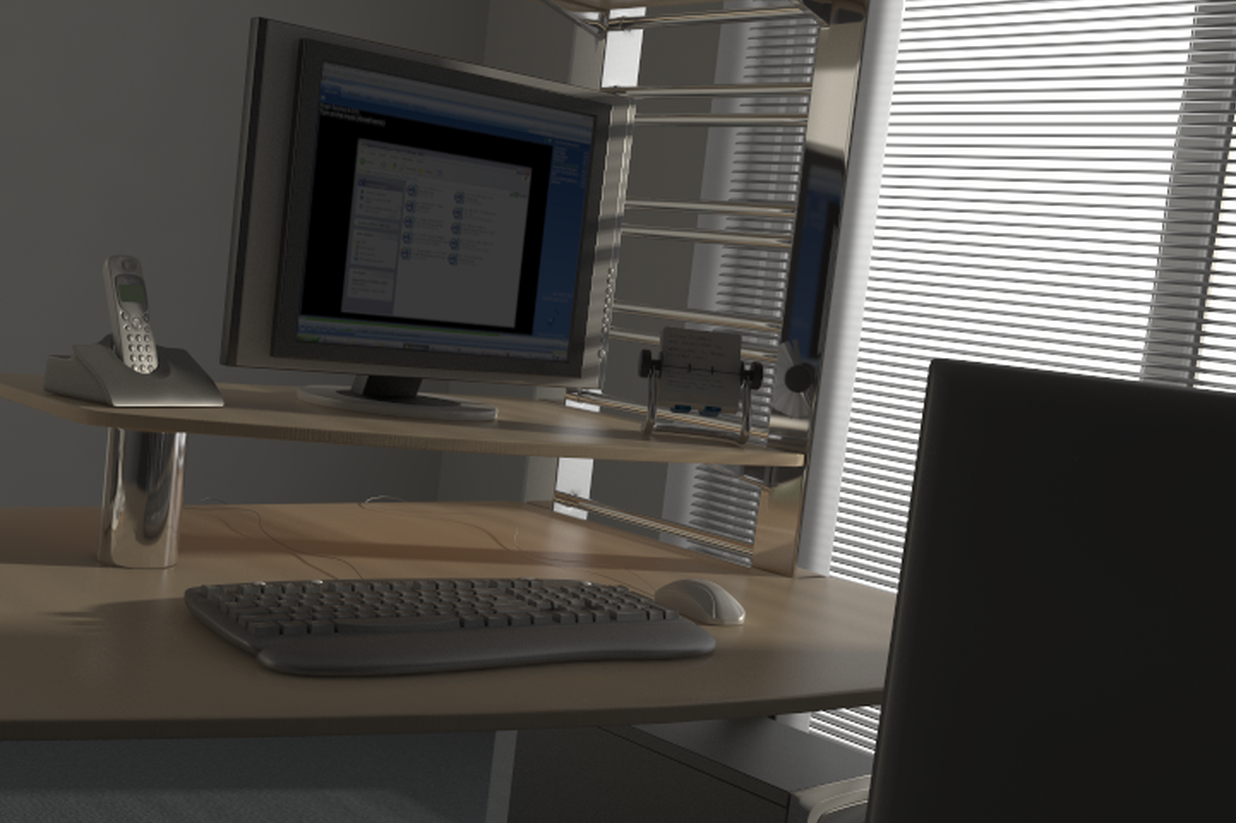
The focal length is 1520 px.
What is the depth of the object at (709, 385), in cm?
190.9
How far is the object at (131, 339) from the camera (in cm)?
160.3
